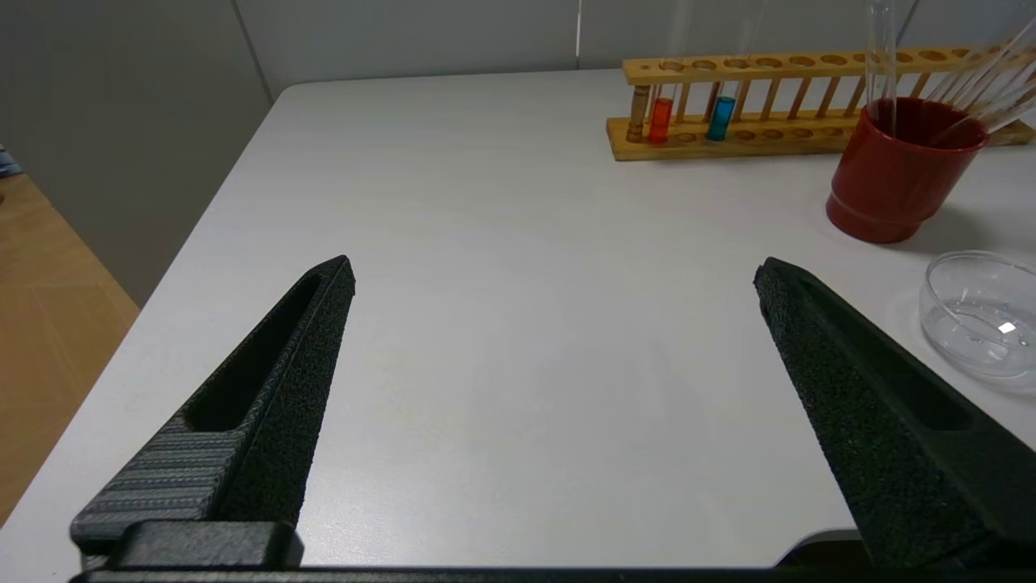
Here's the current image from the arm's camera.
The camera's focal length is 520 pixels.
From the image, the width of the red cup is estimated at 7.9 cm.
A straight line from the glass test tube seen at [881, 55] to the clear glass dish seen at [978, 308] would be 19.4 cm long.
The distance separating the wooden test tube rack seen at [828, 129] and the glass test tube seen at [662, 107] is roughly 17.7 cm.
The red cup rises 8.5 cm from the tabletop.
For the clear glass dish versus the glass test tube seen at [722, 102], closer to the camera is the clear glass dish.
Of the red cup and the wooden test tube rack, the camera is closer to the red cup.
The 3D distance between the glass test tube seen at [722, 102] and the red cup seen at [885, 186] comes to 16.4 cm.
